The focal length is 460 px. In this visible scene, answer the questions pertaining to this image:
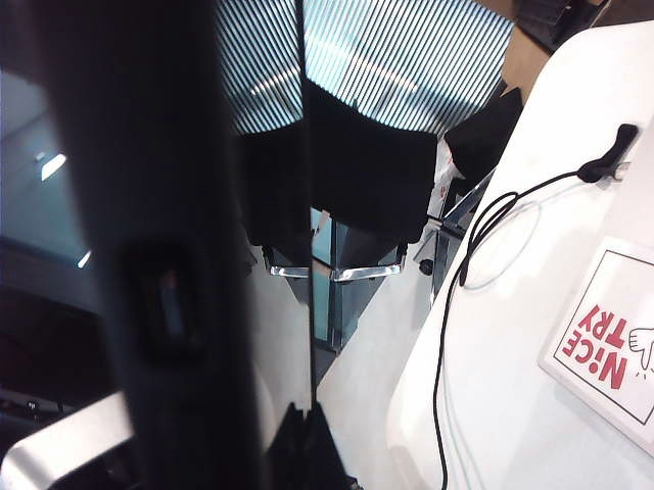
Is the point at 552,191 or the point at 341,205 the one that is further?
the point at 341,205

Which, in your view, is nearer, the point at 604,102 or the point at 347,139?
the point at 604,102

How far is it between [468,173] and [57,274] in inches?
99.77

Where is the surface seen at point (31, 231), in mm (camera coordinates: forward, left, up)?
(2936, 1898, 77)

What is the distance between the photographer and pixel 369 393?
2.094 meters

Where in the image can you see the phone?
(152, 255)

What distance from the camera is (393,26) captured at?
199.0cm

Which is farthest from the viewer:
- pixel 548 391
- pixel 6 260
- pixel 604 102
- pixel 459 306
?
pixel 6 260

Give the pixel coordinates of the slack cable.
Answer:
(447,307)

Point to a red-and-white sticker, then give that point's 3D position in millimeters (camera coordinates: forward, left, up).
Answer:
[602,346], at (272, -157, -60)

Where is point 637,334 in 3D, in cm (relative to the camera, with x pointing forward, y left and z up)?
(25.3, -16.5, -4.9)

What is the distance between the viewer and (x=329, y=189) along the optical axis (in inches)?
58.20

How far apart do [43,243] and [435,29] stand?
2.618 metres

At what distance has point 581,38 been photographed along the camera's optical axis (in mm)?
438

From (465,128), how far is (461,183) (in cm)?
23.1

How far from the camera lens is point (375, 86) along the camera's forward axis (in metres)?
2.122

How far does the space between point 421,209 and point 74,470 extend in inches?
58.69

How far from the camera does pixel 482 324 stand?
42.1cm

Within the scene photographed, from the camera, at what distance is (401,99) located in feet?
6.988

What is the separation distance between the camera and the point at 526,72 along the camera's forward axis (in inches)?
66.02
